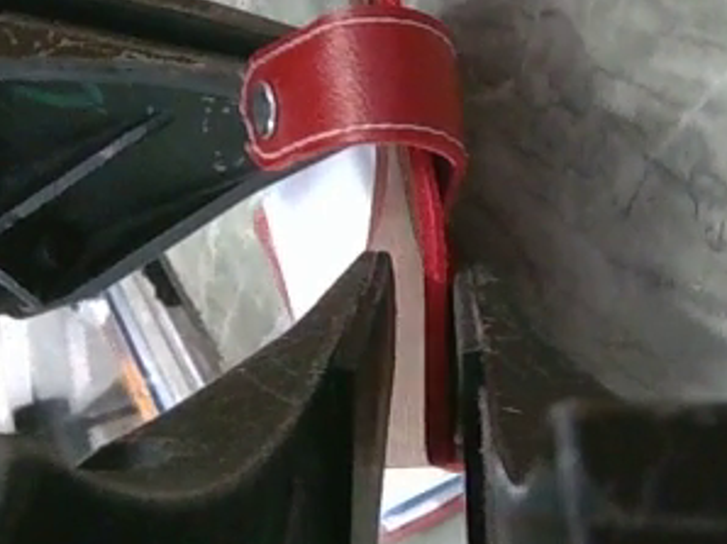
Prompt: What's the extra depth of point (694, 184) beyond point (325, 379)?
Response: That's about 5.4 cm.

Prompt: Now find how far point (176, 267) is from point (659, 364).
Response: ~30.7 cm

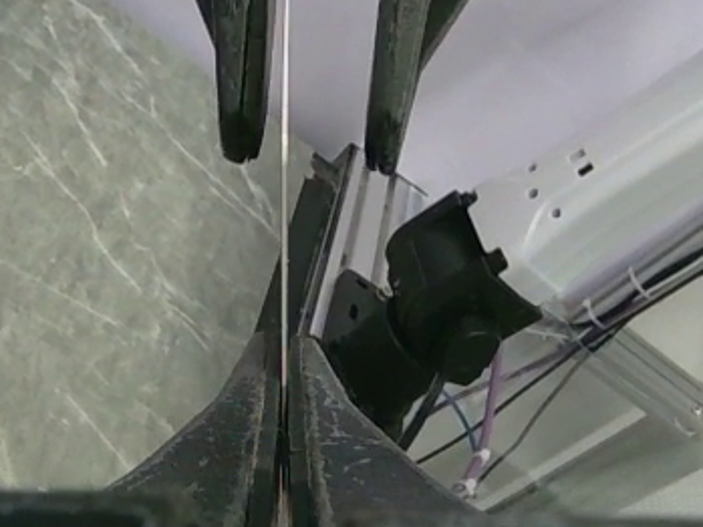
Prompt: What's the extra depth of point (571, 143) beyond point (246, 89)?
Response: That's about 30.8 cm.

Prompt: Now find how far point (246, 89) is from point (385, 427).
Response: ~41.0 cm

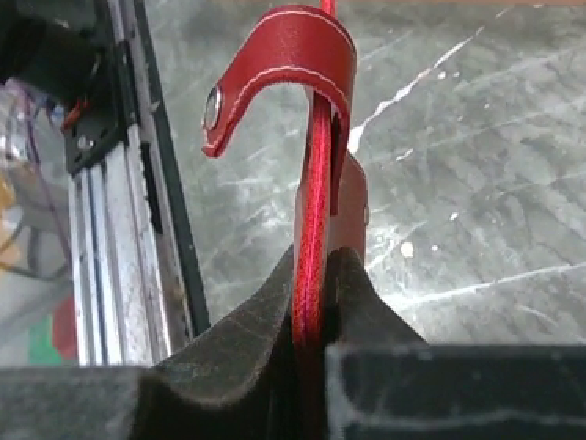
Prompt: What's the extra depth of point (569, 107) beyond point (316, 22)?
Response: That's about 15.3 cm.

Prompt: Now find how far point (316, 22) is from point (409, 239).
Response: ~20.3 cm

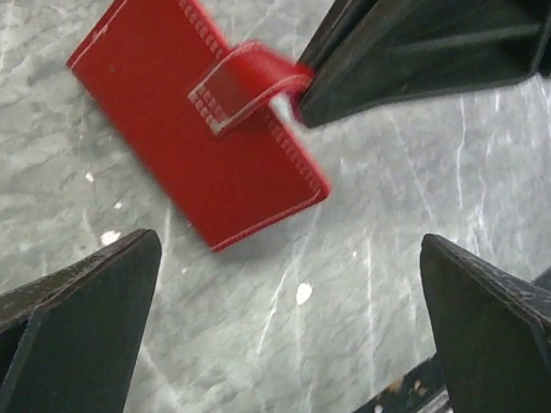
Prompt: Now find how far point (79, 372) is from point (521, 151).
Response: ~39.5 cm

